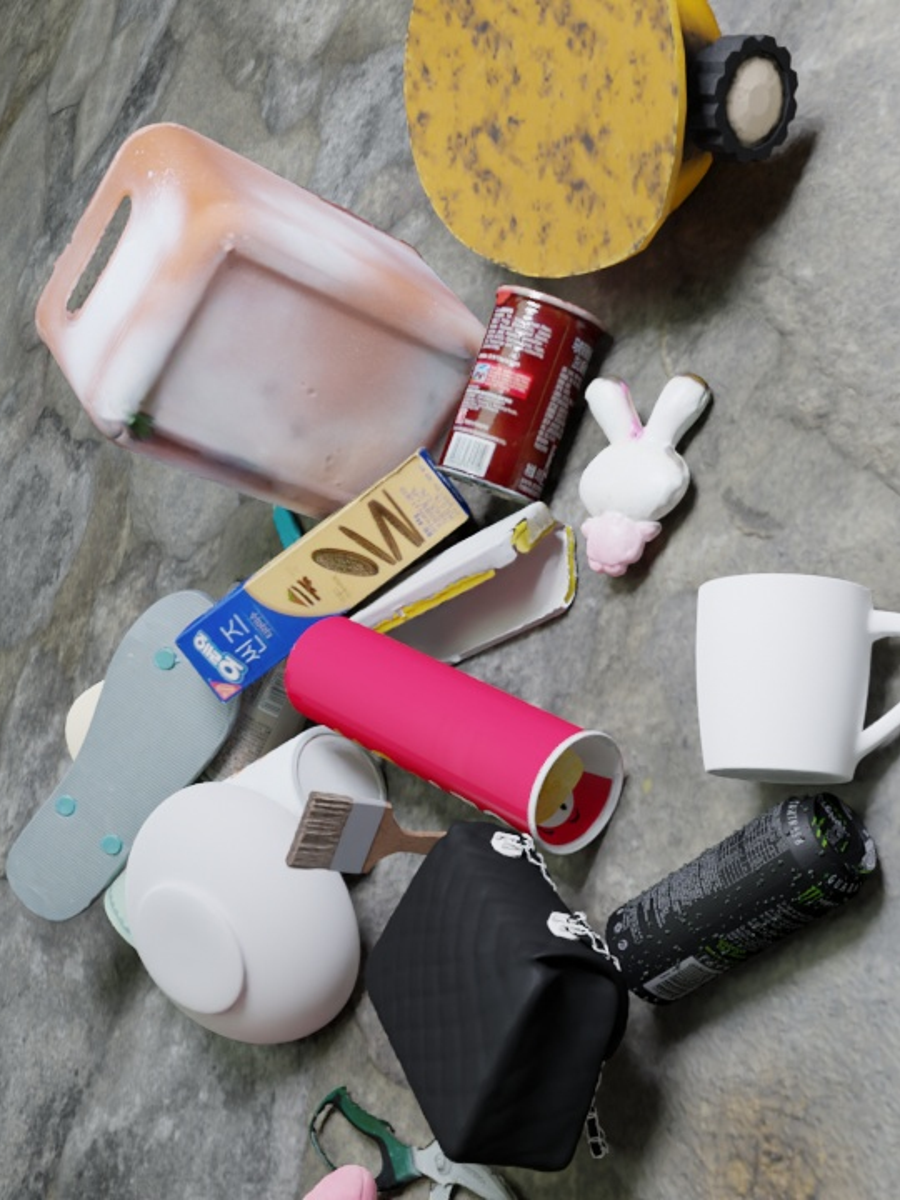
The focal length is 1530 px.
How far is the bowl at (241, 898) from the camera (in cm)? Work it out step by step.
Edges: (241, 787), (241, 1042)
Actual size parallel to the image plane ≈ 16.1 cm
Size in pixels = 1042 - 787 = 255 px
Depth = focal length × actual size / size in pixels = 1530 × 16.1 / 255 = 96.6 cm
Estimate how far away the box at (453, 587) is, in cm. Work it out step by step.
Edges: (381, 633), (570, 528)
Actual size parallel to the image plane ≈ 13.8 cm
Size in pixels = √((570 - 381)² + (633 - 528)²) = 216 px
Depth = focal length × actual size / size in pixels = 1530 × 13.8 / 216 = 97.8 cm
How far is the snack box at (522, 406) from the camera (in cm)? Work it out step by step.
Edges: (558, 298), (484, 490)
Actual size parallel to the image plane ≈ 12.8 cm
Size in pixels = √((558 - 484)² + (490 - 298)²) = 206 px
Depth = focal length × actual size / size in pixels = 1530 × 12.8 / 206 = 95.1 cm
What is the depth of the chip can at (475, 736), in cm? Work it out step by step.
Edges: (291, 650), (614, 813)
Actual size parallel to the image plane ≈ 20.9 cm
Size in pixels = √((614 - 291)² + (813 - 650)²) = 362 px
Depth = focal length × actual size / size in pixels = 1530 × 20.9 / 362 = 88.3 cm
